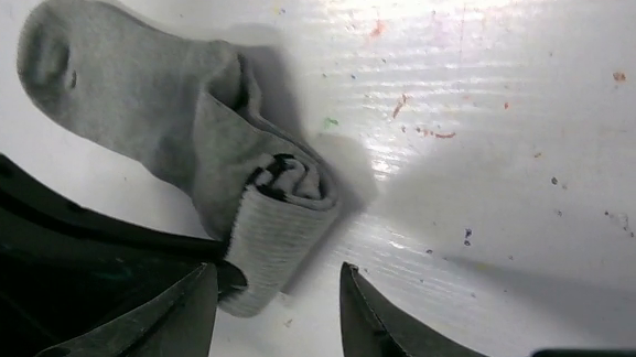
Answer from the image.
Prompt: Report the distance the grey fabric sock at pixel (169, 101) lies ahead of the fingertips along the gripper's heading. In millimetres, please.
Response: approximately 109 mm

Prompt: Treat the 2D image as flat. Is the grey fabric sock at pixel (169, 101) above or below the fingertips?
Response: above

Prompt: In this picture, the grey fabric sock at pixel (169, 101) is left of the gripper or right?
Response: left

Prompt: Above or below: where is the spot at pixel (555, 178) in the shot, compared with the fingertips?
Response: above

